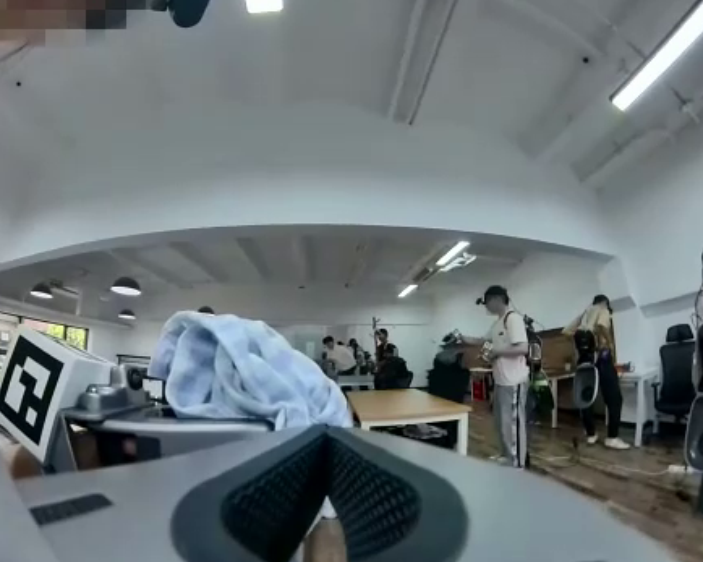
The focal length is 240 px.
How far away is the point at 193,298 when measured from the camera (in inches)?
221.75

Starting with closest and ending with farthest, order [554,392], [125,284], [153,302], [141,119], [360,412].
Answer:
[360,412]
[141,119]
[554,392]
[125,284]
[153,302]

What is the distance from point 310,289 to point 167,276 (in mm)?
3588

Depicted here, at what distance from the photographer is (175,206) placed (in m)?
1.666

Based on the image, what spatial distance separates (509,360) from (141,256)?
21.044ft

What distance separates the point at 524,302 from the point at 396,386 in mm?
2799

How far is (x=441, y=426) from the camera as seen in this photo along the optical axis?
1.792 meters

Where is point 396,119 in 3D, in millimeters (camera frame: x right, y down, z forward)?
(427, -1539, 2132)

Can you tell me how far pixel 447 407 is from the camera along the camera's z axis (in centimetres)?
149.6

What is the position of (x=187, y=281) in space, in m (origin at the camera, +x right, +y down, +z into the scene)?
(-4.160, -0.084, 5.498)

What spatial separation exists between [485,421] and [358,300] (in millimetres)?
3850

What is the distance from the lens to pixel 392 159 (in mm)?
1992

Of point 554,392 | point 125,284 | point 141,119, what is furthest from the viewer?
point 125,284

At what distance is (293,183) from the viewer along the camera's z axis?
1823mm

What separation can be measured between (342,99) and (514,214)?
1888 millimetres

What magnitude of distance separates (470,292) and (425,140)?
406.3cm

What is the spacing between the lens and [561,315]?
294.3 cm

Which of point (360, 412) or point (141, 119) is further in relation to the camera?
point (141, 119)

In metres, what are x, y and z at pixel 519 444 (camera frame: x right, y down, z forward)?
(1.446, 1.332, 1.575)

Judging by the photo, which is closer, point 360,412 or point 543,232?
point 360,412

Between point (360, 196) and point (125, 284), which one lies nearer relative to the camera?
point (360, 196)

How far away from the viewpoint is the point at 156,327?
5.288 m

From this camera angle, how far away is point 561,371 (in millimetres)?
2728
